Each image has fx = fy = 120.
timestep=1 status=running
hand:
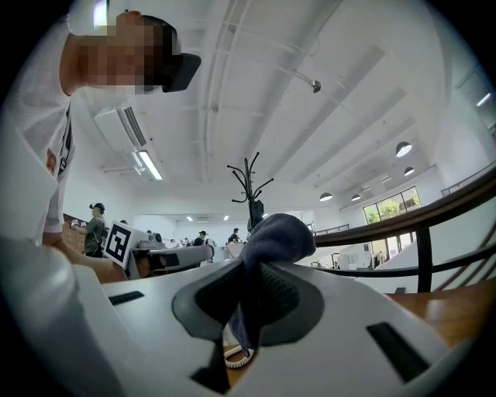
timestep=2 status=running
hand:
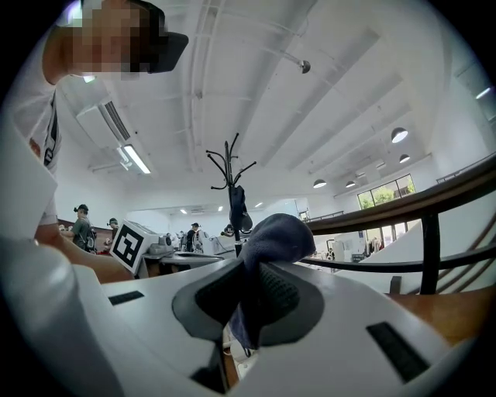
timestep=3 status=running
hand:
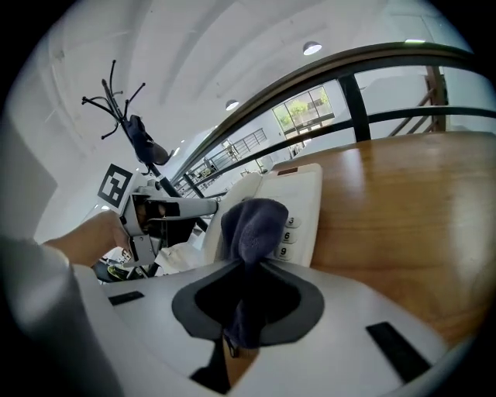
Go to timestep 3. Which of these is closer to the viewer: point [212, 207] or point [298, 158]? point [212, 207]
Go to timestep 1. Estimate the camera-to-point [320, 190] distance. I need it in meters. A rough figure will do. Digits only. 6.2
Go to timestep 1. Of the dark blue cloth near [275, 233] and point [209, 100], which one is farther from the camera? point [209, 100]
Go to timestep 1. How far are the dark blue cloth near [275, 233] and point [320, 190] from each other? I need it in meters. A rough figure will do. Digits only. 7.3
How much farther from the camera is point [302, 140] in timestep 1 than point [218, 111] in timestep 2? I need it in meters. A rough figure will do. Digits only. 1.0
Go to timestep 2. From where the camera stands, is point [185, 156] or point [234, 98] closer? point [234, 98]
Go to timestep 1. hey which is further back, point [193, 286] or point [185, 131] point [185, 131]
